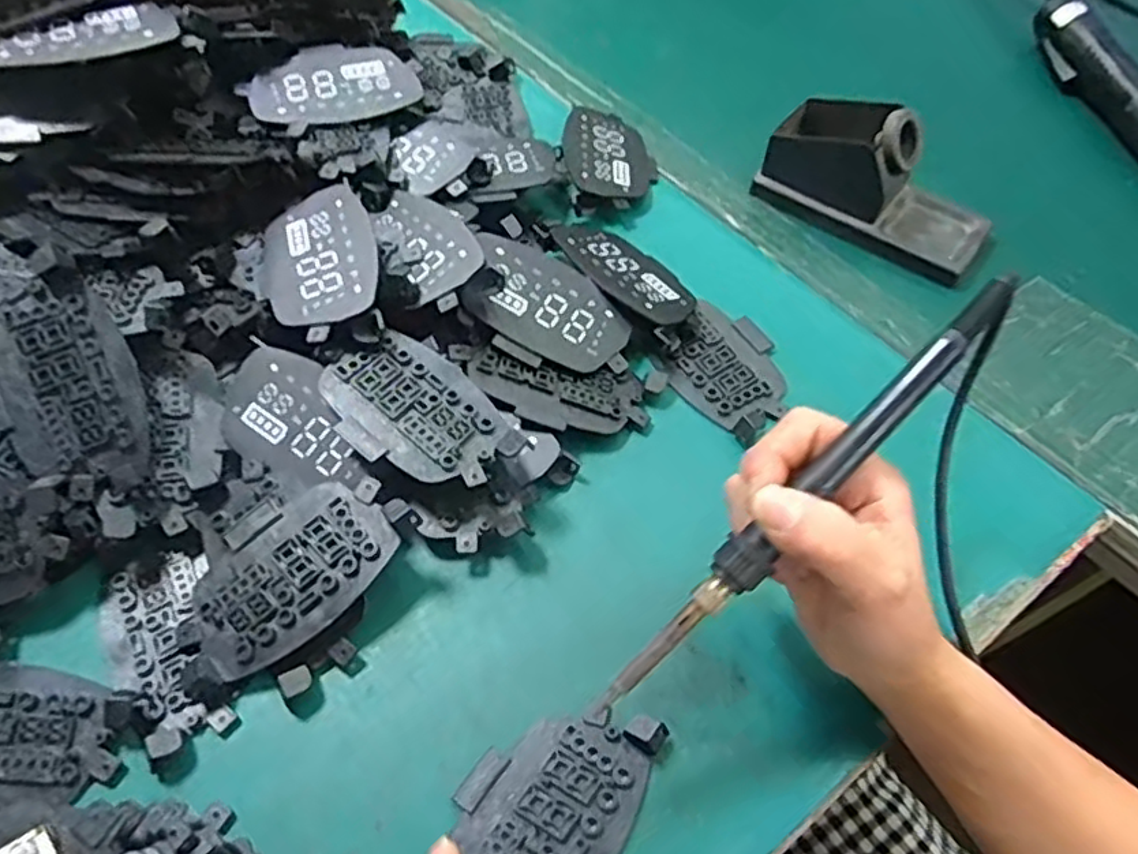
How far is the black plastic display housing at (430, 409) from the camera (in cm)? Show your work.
Endpoints: (323, 370), (485, 479)
Actual size ≈ 9.8 cm
Size in the image = sqrt((485 - 323)^2 + (479 - 370)^2) = 195 px
Focal length ≈ 770 px
Distance from the camera = focal length * actual size / size in the image = 770 * 9.8 / 195 = 38.7 cm
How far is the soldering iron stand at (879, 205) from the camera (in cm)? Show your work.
Endpoints: (772, 133), (990, 234)
Actual size ≈ 16.0 cm
Size in the image = sqrt((990 - 772)^2 + (234 - 133)^2) = 240 px
Distance from the camera = focal length * actual size / size in the image = 770 * 16.0 / 240 = 51.3 cm
